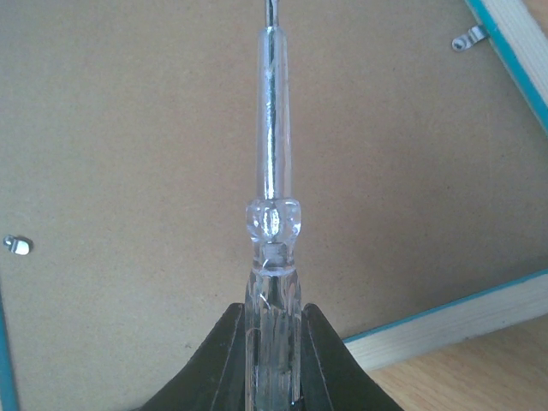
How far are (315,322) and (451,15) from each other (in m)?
0.17

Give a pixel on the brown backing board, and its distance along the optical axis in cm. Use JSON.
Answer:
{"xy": [129, 129], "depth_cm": 19.9}

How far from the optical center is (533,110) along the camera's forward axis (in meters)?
0.15

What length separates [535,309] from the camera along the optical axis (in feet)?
0.46

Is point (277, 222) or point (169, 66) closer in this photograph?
point (277, 222)

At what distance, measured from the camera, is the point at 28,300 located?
19.7 cm

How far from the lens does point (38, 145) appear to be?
0.21 meters

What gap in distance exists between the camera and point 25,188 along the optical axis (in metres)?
0.21

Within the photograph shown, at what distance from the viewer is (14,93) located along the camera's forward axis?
0.23 m

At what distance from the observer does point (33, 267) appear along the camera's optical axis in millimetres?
199

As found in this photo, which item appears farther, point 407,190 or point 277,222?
point 407,190

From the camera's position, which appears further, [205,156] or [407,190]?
[205,156]

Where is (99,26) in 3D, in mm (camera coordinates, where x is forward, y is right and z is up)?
(217, -112, 115)

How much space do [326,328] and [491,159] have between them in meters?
0.13

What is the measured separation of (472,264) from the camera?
0.491 feet

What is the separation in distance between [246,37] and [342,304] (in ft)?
0.51

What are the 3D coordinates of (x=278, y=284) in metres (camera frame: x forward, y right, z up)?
(0.078, 0.002, -0.019)

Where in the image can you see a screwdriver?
[273,170]

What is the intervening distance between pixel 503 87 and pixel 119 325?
22.9cm
